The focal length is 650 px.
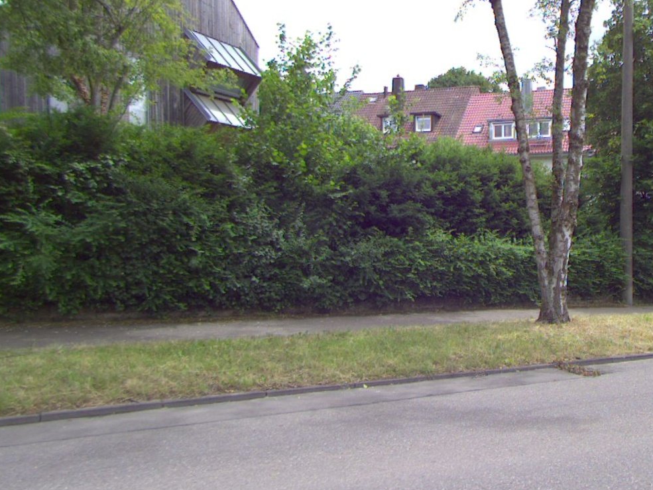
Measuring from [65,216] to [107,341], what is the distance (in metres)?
2.42

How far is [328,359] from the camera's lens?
8057mm

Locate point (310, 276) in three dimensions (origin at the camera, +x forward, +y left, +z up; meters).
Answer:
(11.74, 0.25, -0.53)

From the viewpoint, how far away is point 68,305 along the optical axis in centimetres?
1089

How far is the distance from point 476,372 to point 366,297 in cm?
507

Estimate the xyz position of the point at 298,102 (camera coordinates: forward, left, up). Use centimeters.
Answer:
(1305, 50, 268)

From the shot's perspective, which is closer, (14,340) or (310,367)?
(310,367)

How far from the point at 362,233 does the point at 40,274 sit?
5.56 meters

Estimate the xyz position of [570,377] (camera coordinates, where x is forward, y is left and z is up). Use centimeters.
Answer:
(770, -301, -158)

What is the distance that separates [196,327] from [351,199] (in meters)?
4.06

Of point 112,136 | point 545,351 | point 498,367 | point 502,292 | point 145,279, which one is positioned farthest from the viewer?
point 502,292

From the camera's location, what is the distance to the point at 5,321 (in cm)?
1070

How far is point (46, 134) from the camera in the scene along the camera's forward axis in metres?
11.4

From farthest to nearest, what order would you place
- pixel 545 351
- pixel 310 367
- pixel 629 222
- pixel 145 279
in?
pixel 629 222
pixel 145 279
pixel 545 351
pixel 310 367

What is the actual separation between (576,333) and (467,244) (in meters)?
4.23

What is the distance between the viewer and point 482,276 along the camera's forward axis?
45.1 ft

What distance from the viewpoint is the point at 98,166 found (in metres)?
11.2

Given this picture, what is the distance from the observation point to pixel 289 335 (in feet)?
31.8

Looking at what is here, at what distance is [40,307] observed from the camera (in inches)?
429

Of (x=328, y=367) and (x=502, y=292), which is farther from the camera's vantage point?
(x=502, y=292)

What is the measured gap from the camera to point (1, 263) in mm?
10533

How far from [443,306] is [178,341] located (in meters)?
6.06

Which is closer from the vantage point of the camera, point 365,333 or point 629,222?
point 365,333
